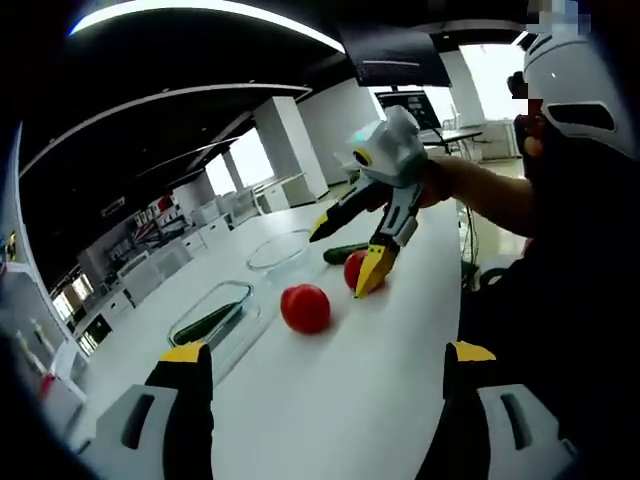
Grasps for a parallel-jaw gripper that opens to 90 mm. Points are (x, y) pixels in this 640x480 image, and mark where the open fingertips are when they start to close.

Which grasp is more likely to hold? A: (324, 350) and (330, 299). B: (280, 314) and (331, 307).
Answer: B

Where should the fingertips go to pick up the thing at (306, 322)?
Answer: [[280, 327], [328, 291]]

